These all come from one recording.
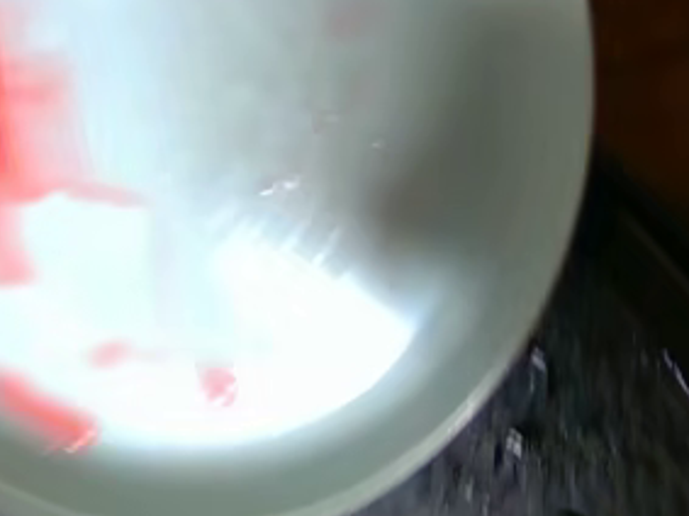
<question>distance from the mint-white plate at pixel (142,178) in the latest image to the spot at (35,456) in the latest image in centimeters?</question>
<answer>Approximately 7.1 centimetres</answer>
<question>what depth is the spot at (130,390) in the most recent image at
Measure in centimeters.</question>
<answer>Approximately 18.5 centimetres</answer>
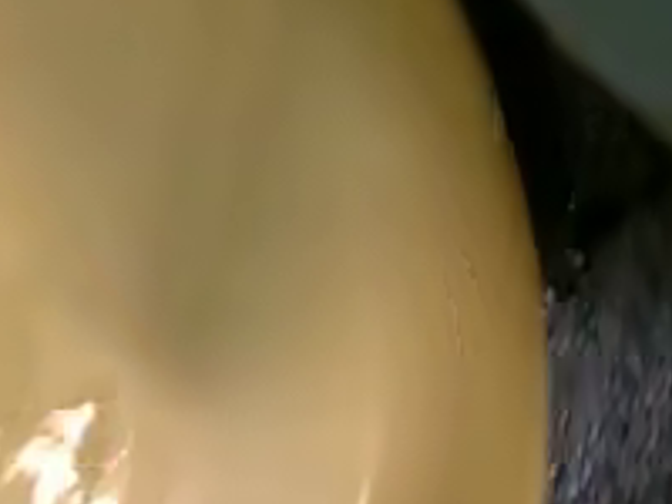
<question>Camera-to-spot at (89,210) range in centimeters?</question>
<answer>Approximately 10.8 centimetres</answer>
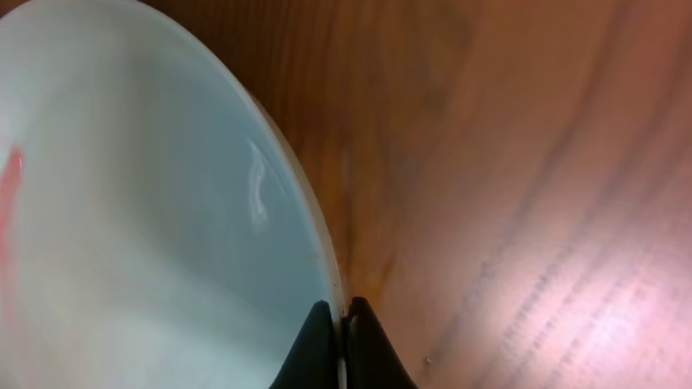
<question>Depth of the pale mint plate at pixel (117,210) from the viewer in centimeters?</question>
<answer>Approximately 12.4 centimetres</answer>
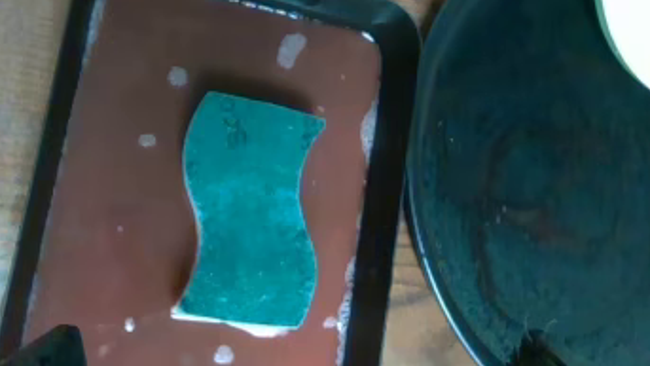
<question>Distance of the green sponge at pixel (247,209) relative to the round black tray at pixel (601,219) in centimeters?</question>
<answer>Approximately 25.2 centimetres</answer>
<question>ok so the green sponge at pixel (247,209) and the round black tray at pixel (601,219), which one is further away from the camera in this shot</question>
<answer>The round black tray</answer>
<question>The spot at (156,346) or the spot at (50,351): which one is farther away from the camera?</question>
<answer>The spot at (156,346)</answer>
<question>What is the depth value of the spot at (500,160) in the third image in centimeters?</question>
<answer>Approximately 17.3 centimetres</answer>
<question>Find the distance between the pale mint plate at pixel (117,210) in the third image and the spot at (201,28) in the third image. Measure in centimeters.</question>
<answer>Approximately 9.7 centimetres</answer>
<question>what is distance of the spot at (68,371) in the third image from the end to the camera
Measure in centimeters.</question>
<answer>Approximately 11.5 centimetres</answer>
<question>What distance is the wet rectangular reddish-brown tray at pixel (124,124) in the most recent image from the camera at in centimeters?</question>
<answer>Approximately 32.8 centimetres</answer>
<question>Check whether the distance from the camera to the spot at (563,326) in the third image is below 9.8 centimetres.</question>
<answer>No</answer>
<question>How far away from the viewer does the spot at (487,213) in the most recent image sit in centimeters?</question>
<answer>Approximately 39.9 centimetres</answer>
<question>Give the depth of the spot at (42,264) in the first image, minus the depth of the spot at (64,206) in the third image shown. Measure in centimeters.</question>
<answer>5.8 centimetres</answer>
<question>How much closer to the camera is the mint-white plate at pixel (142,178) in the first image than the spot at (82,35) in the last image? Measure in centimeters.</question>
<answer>14.1 centimetres</answer>
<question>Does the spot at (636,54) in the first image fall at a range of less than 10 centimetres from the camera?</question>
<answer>No</answer>
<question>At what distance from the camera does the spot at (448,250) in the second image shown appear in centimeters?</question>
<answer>Approximately 9.8 centimetres</answer>
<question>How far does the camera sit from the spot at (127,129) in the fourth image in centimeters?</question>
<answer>Approximately 32.9 centimetres</answer>
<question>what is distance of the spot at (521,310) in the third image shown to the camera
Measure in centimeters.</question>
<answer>Approximately 18.2 centimetres</answer>
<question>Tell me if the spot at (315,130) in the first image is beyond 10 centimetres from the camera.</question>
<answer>Yes</answer>
